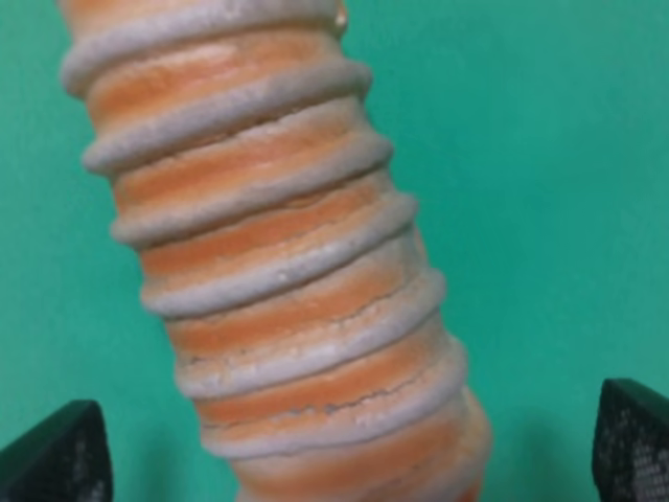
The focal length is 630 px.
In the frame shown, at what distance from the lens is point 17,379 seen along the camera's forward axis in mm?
158

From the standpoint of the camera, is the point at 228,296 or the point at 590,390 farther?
the point at 590,390

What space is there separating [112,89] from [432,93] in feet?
0.245

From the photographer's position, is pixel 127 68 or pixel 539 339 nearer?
pixel 127 68

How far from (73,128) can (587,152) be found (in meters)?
0.123

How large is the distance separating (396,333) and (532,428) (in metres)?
0.071

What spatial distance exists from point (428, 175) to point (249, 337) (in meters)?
0.063

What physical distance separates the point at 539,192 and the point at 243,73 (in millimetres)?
84

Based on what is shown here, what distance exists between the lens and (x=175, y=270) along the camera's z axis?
0.398ft

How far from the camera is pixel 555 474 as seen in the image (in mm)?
174

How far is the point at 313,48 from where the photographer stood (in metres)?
0.117

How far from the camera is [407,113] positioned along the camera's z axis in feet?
0.502

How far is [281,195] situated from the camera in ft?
0.379

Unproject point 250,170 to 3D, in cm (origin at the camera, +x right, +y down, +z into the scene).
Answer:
(-1.6, -1.5, 11.5)

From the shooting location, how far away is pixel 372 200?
0.124 meters

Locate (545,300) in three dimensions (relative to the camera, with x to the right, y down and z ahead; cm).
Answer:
(5.3, 1.2, 16.4)

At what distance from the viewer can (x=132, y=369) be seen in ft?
0.523

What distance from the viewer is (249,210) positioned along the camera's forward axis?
0.380 feet

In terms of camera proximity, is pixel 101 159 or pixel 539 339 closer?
pixel 101 159

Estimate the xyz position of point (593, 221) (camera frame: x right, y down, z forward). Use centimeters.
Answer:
(6.4, -0.8, 16.2)

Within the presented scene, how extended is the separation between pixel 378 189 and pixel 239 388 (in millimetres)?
47
